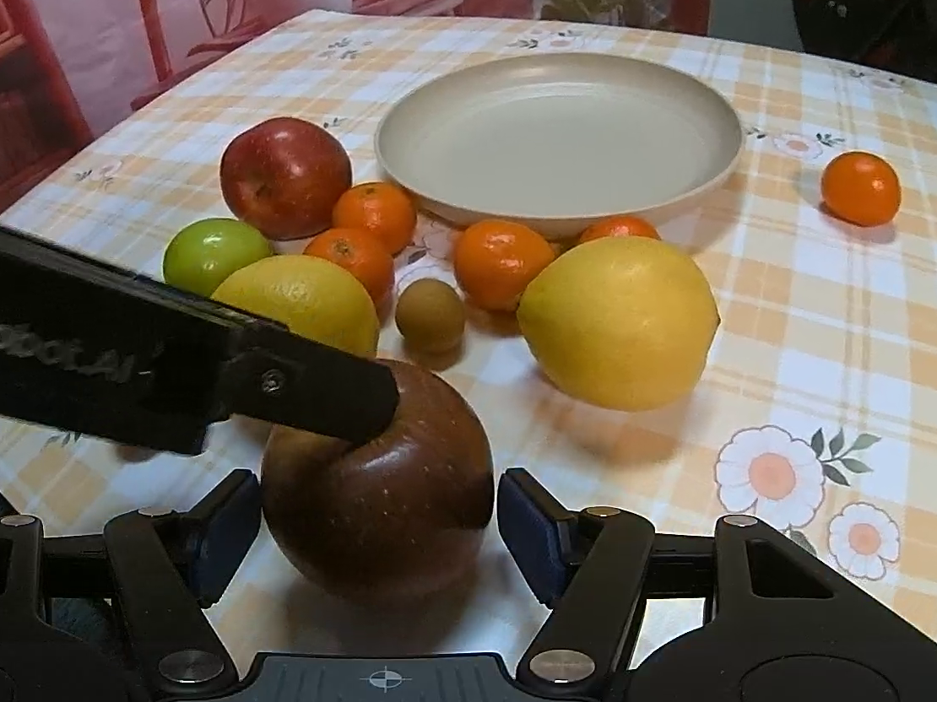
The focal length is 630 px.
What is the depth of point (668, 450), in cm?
18.6
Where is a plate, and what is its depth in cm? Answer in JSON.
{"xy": [549, 142], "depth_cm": 33.0}
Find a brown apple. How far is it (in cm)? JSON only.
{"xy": [386, 519], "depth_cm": 12.0}
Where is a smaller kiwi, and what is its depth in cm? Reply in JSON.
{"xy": [428, 313], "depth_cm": 23.1}
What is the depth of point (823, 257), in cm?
22.7
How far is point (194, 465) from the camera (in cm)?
22.8
